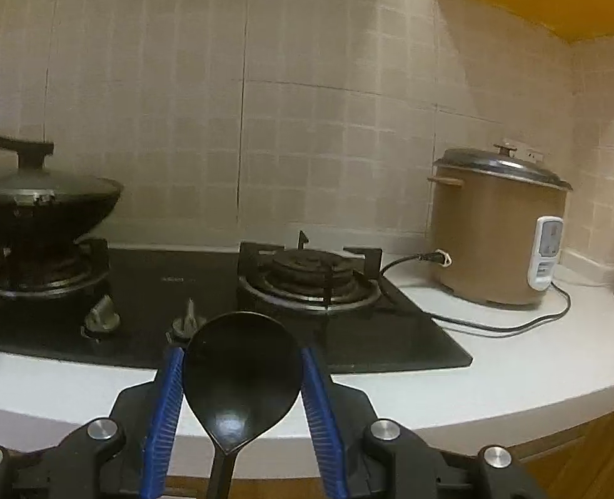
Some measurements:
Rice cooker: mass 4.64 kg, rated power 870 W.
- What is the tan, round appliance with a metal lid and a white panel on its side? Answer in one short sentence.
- It is a rice cooker.
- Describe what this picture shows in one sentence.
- A gripper with blue-lined fingers holds a black ladle in front of a kitchen counter with a black gas stove, a lidded pan and a tan rice cooker.
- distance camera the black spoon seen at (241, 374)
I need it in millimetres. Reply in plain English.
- 115 mm, roughly.
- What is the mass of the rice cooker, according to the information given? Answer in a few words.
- 4.64 kg
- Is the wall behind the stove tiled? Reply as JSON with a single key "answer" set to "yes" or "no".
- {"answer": "yes"}
